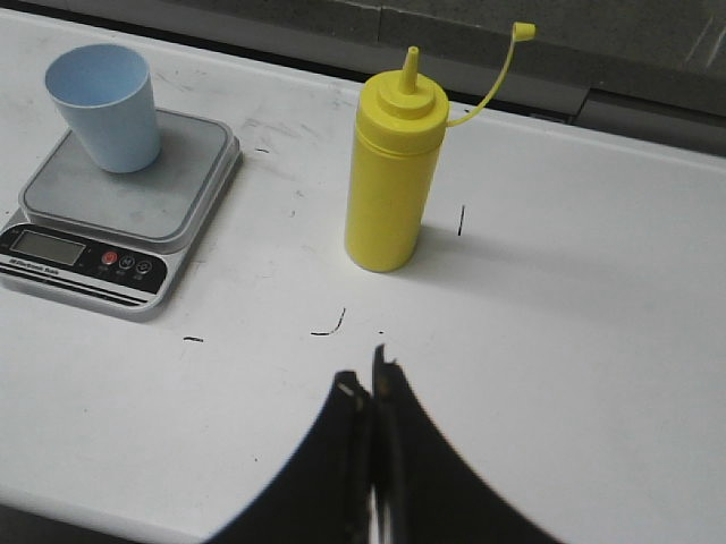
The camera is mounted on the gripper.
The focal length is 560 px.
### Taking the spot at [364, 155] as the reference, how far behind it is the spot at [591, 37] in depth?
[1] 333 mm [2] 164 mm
2

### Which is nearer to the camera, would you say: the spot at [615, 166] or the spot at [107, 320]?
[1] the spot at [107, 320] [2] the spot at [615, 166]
1

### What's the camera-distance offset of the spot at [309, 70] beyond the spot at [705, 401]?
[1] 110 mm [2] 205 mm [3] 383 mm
2

